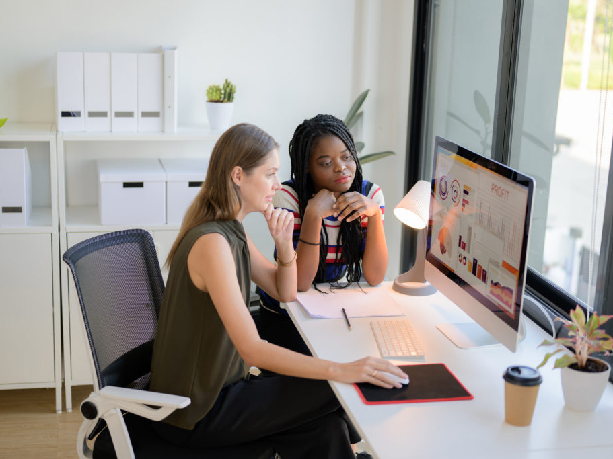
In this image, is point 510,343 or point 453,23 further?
point 453,23

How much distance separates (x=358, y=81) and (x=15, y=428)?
7.11ft

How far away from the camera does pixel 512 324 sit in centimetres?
168

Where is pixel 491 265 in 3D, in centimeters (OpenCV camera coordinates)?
(46, 9, 176)

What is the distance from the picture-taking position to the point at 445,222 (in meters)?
2.02

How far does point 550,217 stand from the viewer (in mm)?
2702

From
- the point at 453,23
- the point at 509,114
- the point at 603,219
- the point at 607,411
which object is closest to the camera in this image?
the point at 607,411

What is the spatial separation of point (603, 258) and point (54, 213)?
2.08m

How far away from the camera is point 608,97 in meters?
2.00

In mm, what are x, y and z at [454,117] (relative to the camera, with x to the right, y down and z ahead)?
(654, -494, 3143)

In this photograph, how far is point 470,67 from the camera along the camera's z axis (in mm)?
2987

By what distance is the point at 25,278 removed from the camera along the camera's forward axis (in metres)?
2.94

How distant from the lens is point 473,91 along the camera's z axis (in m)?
2.96

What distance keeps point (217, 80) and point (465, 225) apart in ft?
5.79

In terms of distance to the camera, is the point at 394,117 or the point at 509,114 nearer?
the point at 509,114

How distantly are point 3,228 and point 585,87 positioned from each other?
7.64 ft

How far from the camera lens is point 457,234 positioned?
76.4 inches

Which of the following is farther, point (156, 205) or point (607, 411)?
point (156, 205)

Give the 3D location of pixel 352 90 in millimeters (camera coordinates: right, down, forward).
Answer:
(222, -676, 3450)

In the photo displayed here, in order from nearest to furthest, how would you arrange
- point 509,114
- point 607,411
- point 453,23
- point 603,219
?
point 607,411, point 603,219, point 509,114, point 453,23

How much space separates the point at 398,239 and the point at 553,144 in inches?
47.5

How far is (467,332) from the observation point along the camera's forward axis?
6.45ft

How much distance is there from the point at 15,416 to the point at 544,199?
230 cm
